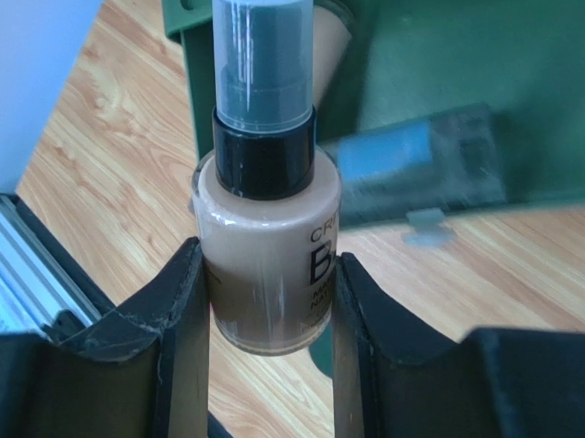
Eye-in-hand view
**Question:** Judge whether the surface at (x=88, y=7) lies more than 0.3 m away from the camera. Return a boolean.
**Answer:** true

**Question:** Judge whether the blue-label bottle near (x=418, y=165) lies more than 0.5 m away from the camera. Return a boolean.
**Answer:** false

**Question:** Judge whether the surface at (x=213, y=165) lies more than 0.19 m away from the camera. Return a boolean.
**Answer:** false

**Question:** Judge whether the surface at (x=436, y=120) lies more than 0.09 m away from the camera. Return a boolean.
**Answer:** true

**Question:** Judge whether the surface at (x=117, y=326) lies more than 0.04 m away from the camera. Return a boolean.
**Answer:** true

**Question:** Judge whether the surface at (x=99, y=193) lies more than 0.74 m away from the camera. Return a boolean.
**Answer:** false

